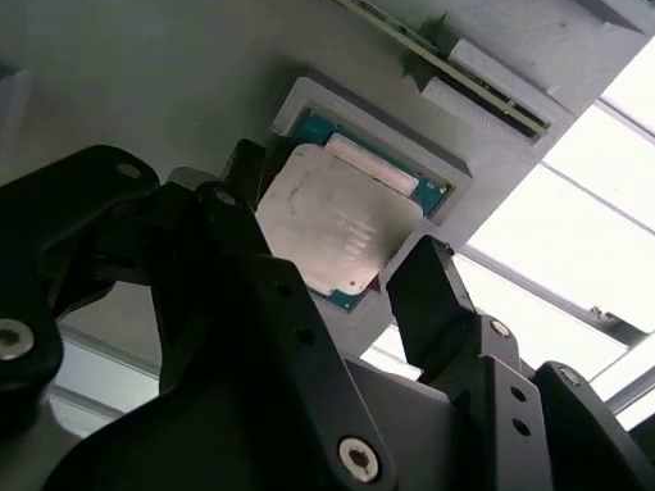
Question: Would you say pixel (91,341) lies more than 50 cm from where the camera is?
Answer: no

